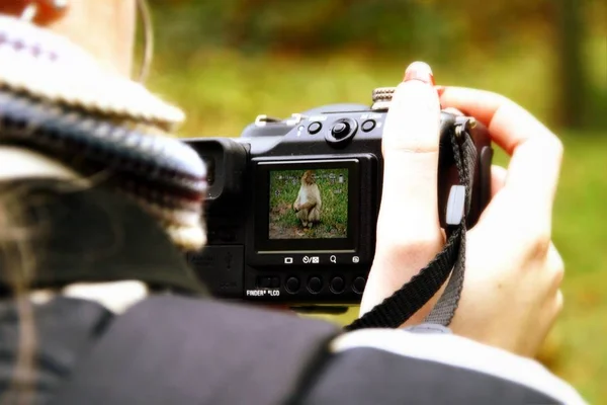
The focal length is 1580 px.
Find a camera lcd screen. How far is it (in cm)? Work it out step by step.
Position in the image: (307, 206)
Opposite edges: (255, 214), (359, 196)
Size in pixels = sqrt((359 - 255)^2 + (214 - 196)^2) = 106 px
True size ≈ 3.7 cm
Distance from the camera = focal length * true size / size in pixels = 1580 * 3.7 / 106 = 55.2 cm
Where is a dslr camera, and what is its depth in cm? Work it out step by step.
Position in the image: (310, 200)
Opposite edges: (188, 258), (480, 125)
Size in pixels = sqrt((480 - 188)^2 + (258 - 125)^2) = 321 px
True size ≈ 11.3 cm
Distance from the camera = focal length * true size / size in pixels = 1580 * 11.3 / 321 = 55.6 cm
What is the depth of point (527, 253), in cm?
47.7
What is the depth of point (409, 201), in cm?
46.2
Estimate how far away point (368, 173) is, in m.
0.545
